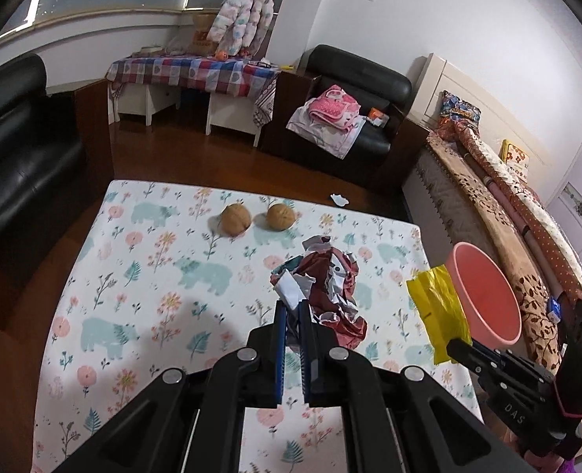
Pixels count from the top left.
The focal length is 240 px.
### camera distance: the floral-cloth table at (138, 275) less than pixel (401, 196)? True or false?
true

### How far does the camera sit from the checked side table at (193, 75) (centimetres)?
116.1 centimetres

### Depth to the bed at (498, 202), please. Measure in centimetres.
81.6 centimetres

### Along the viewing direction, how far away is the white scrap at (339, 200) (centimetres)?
131.5 centimetres

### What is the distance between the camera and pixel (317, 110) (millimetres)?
1182 millimetres

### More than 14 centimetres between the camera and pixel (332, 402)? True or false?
false

